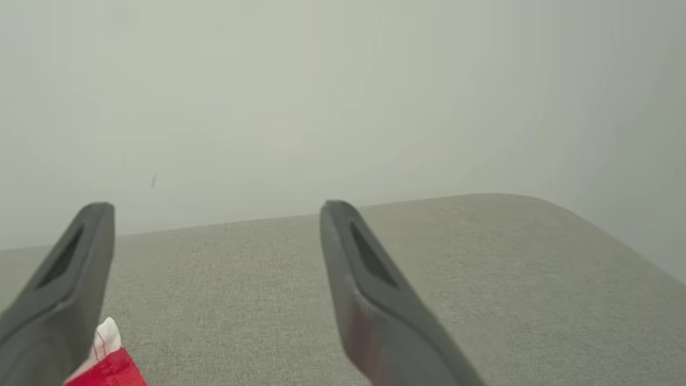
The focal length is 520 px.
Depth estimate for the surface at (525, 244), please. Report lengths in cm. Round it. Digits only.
48

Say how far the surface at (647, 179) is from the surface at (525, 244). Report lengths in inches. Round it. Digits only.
16

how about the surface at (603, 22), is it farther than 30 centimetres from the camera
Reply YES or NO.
YES

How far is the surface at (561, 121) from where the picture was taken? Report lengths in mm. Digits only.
718

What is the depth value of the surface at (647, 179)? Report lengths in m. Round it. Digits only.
0.78

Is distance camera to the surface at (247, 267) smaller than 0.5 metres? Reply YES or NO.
YES

